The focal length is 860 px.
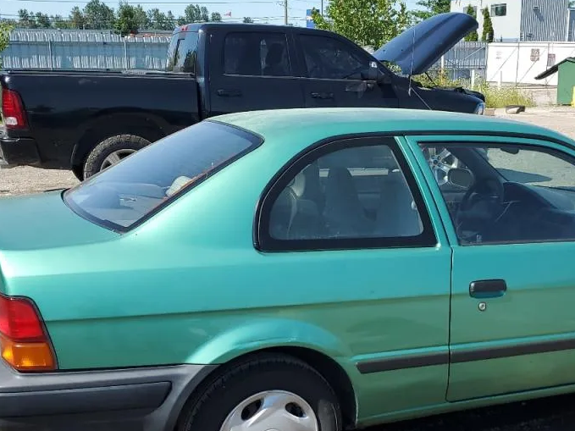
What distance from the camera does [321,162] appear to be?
146 inches

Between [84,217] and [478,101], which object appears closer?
[84,217]

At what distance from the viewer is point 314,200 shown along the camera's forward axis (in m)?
3.65

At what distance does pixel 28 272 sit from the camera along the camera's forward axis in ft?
10.7

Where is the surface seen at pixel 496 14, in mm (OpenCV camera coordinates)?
(14236, -13626, 58933)

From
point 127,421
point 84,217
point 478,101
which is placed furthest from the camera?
point 478,101

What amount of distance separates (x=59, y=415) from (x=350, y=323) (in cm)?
116

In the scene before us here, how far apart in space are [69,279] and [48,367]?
33 centimetres

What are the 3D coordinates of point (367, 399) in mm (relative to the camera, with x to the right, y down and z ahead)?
(341, 781, 3619)

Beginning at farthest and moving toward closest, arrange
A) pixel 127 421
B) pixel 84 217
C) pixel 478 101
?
pixel 478 101 → pixel 84 217 → pixel 127 421

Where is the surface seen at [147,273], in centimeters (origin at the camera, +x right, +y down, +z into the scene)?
(-52, 22, 330)

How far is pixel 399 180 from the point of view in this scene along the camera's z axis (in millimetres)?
3785

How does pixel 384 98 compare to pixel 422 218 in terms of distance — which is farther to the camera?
pixel 384 98

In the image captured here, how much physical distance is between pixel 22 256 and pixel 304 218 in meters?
1.10

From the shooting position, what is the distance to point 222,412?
338 cm

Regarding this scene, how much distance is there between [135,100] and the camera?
965 centimetres

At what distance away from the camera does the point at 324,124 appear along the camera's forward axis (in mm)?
3822

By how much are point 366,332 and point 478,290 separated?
1.80ft

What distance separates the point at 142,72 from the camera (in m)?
10.6

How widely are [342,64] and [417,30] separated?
2084 mm

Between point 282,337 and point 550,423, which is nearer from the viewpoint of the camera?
point 282,337

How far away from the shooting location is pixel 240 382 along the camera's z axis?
11.1ft

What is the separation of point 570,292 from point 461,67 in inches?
1489
